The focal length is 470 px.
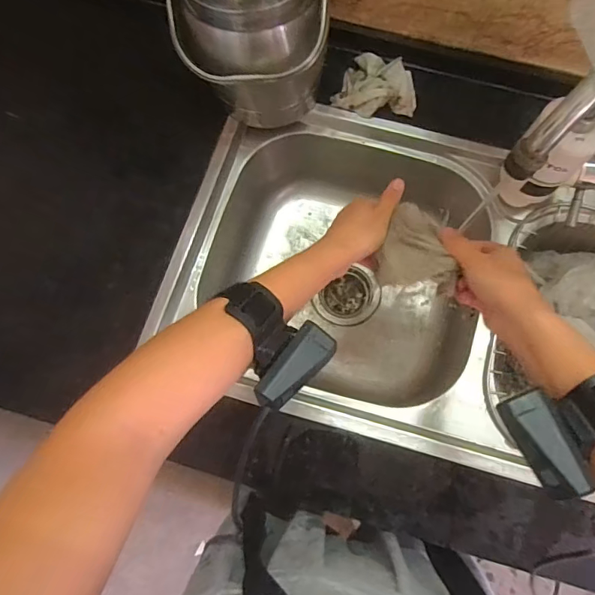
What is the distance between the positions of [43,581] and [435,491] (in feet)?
1.338

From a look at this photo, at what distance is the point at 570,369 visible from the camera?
0.326 m

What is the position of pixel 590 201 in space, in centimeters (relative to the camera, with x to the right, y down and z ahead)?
(39.6, -13.0, 59.8)

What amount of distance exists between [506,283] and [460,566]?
0.298 metres

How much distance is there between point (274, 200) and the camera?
72.8cm

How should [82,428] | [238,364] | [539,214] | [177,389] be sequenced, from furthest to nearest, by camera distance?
[539,214] → [238,364] → [177,389] → [82,428]

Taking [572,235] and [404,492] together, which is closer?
[404,492]

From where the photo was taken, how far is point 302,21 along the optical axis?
47.8 centimetres

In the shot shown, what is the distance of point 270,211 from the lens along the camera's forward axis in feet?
2.404

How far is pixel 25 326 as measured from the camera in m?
1.446

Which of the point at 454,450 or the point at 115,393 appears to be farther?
the point at 454,450

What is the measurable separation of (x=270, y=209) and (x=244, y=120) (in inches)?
6.01

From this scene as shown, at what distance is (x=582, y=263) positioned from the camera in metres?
0.623

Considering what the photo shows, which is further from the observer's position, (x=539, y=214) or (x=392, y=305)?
(x=392, y=305)

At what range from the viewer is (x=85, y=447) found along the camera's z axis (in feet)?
0.900

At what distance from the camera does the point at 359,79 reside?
0.608 meters

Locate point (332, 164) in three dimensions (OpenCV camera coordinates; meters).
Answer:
(0.055, -0.208, 0.719)

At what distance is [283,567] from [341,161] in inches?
20.96

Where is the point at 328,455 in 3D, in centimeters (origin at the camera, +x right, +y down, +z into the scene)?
(3.6, 17.1, 53.2)

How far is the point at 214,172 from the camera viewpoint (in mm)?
613

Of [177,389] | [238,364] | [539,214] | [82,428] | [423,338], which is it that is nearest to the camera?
[82,428]

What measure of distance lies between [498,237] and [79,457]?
52.8cm

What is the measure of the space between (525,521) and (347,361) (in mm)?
305
